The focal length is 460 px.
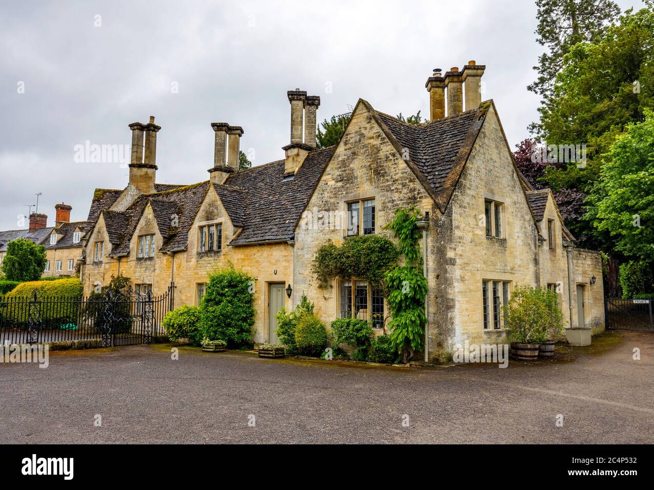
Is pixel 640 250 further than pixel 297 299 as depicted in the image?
Yes

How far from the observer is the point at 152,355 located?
16.2 meters

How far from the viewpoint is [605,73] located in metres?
29.4

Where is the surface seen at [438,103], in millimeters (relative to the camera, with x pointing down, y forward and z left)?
(-6079, 19632, -4770)

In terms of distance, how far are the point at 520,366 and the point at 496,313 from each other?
2.63 meters

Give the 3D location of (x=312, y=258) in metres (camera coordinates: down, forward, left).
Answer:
(0.49, 16.47, 0.51)

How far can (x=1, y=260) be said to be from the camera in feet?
184

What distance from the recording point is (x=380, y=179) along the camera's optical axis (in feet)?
49.4

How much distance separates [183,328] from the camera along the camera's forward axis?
19.7m

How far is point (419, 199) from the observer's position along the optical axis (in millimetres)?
13962

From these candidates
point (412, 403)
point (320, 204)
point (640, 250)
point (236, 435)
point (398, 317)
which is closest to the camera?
point (236, 435)

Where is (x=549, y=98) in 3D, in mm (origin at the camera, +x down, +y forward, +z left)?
(-11845, 37002, -17961)

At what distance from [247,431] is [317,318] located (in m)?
9.16

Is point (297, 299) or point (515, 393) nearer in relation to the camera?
point (515, 393)

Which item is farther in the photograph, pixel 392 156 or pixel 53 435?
pixel 392 156

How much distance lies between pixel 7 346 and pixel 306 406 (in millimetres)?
13839

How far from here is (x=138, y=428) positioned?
6921mm

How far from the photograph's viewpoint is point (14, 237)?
57.7 meters

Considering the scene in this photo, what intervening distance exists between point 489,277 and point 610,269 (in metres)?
24.5

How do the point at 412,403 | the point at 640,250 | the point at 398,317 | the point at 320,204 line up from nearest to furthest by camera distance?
the point at 412,403 < the point at 398,317 < the point at 320,204 < the point at 640,250

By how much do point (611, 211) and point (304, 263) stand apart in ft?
56.4

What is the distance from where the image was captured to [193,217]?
75.4 ft

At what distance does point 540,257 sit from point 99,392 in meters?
16.6
